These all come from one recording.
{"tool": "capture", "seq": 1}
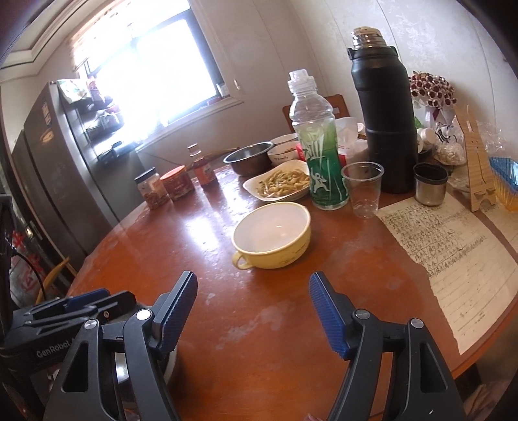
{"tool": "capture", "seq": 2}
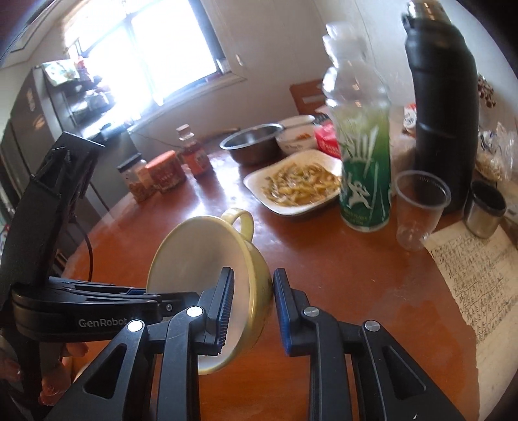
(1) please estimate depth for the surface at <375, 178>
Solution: 17.5 cm
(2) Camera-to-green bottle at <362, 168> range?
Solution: 17.6 cm
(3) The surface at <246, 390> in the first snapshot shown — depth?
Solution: 14.5 cm
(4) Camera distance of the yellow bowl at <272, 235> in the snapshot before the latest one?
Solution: 30.7 cm
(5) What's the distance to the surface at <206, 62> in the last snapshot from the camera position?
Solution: 101.8 cm
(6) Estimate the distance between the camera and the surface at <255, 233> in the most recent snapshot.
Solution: 29.3 cm
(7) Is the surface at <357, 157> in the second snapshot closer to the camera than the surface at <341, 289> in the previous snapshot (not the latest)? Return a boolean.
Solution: true
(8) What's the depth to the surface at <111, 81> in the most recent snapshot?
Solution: 81.6 cm
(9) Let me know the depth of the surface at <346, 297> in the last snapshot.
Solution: 17.6 cm
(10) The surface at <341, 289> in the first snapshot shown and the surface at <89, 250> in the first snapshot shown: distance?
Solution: 156.6 cm
